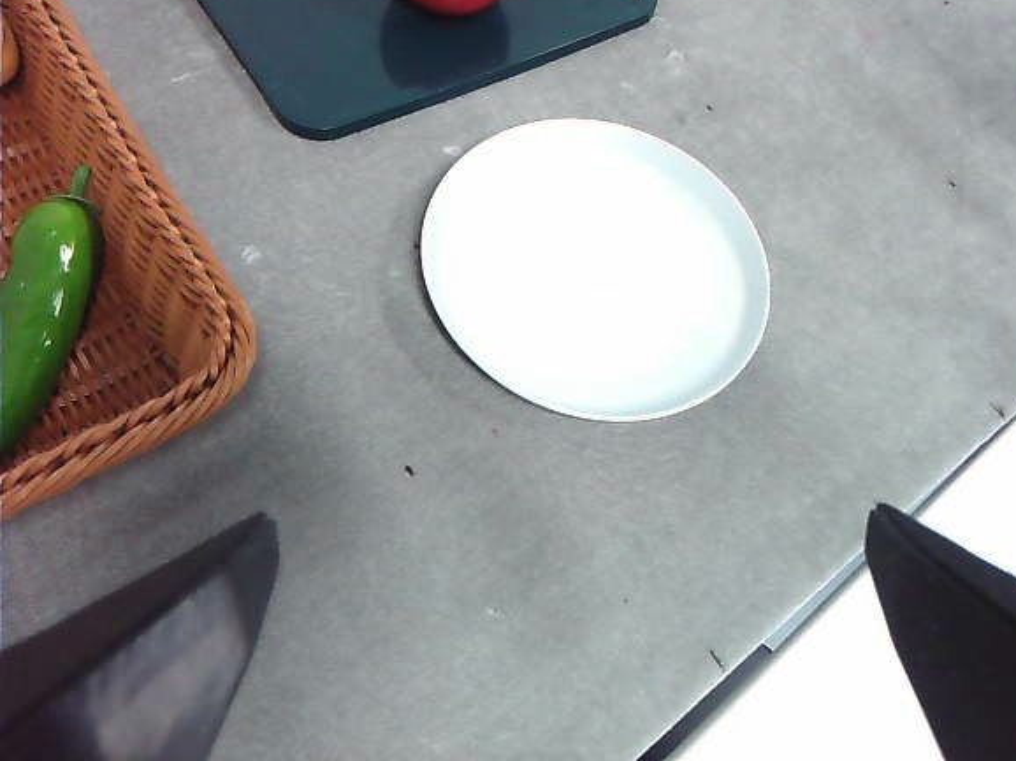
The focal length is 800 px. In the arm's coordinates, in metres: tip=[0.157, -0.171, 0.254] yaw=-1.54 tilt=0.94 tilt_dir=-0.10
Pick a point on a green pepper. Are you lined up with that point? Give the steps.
Green pepper: at (39, 313)
Spot straight below the gripper: (476, 730)
Gap right in the image ≈ -0.189 m
Gap up in the image ≈ 0.143 m
Image right, in the arm's axes = (cos(yaw), sin(yaw)) = (cos(-1.54), sin(-1.54)) = (0.031, -1.000)
Image up, in the arm's axes = (-sin(yaw), cos(yaw)) = (1.000, 0.031)
Move = gap right * image right + gap up * image up = -0.189 * (0.031, -1.000) + 0.143 * (1.000, 0.031) = (0.137, 0.193) m
Goal = tip + move = (0.157, -0.171) + (0.137, 0.193) = (0.294, 0.022) m
Distance to move = sqrt(0.137^2 + 0.193^2) = 0.237 m
Lined up (within 0.02 m)? 0.237 >= 0.02, so no
